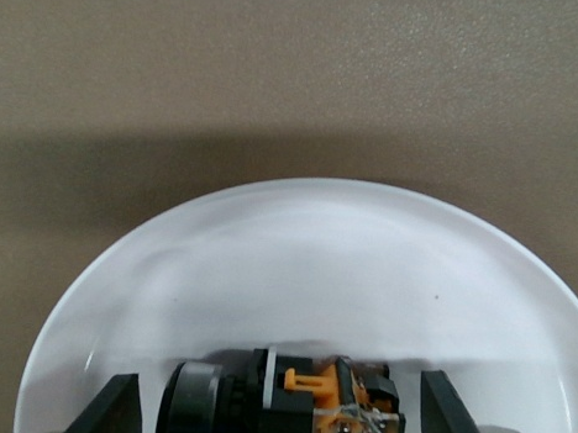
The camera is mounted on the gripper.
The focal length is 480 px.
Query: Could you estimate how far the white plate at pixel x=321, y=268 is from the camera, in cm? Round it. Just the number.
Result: 15
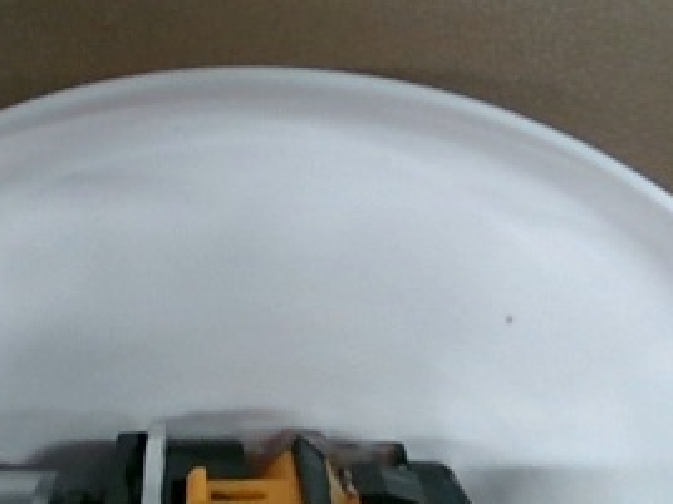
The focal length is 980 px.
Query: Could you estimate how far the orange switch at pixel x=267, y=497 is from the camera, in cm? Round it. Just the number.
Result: 14
